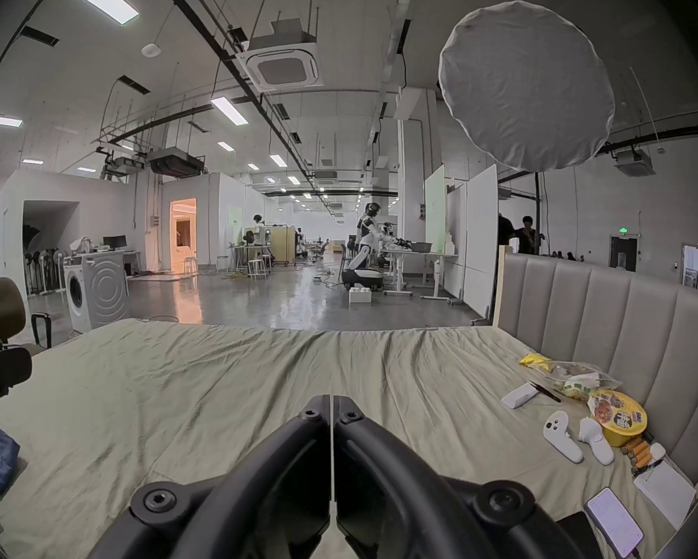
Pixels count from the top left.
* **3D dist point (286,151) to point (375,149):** 2.73 metres
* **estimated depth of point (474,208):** 2.98 metres
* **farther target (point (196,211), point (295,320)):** Point (196,211)
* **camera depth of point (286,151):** 7.00 metres
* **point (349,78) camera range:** 4.68 metres
